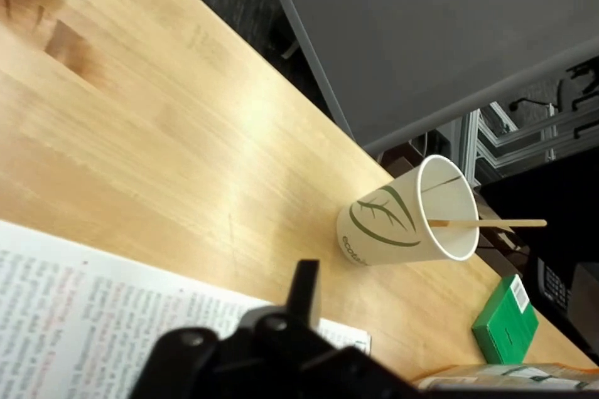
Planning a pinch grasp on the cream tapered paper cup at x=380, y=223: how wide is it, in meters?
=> ~0.074 m
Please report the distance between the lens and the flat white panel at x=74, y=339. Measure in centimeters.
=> ~25.6 cm
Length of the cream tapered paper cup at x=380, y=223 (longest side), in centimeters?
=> ~12.4 cm
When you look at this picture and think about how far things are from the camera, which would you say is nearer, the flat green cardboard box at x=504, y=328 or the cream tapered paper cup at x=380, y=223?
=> The cream tapered paper cup
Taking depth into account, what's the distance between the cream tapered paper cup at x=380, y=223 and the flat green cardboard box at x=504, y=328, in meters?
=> ~0.276 m
